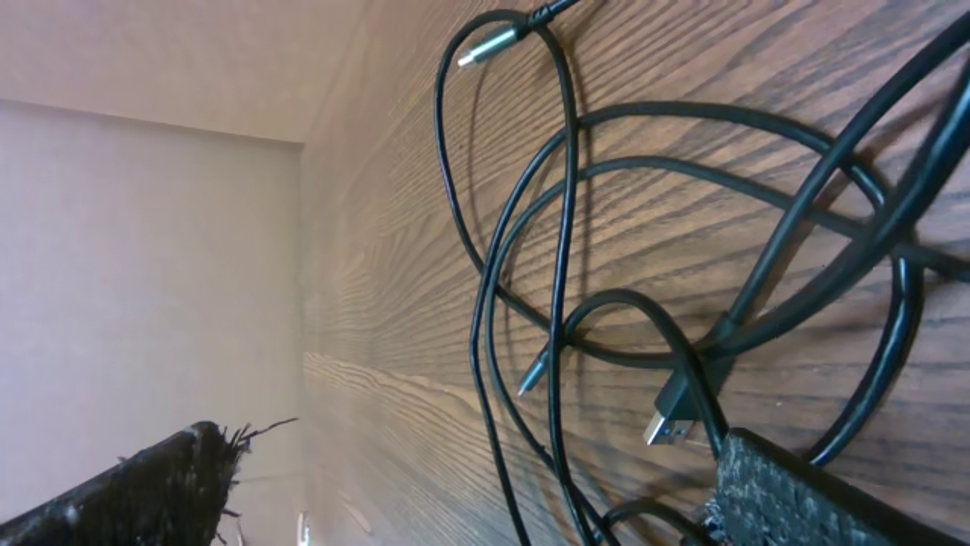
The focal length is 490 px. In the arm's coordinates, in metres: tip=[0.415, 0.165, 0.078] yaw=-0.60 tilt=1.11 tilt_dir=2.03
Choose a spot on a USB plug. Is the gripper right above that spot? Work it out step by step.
USB plug: pixel (666, 422)
Going straight down, the gripper lands at: (756, 399)
Gap right in the image ~ -0.025 m
Gap up in the image ~ -0.012 m
Image right, in the arm's axes = (cos(yaw), sin(yaw)) = (cos(-0.60), sin(-0.60)) = (0.825, -0.565)
Image up, in the arm's axes = (-sin(yaw), cos(yaw)) = (0.565, 0.825)
Move = gap right * image right + gap up * image up = -0.025 * (0.825, -0.565) + (-0.012) * (0.565, 0.825) = (-0.027, 0.004) m
Target = tip + move = (0.415, 0.165) + (-0.027, 0.004) = (0.388, 0.169) m
Distance to move = sqrt((-0.027)**2 + 0.004**2) = 0.027 m
Lined up (within 0.02 m)? 0.027 >= 0.02, so no
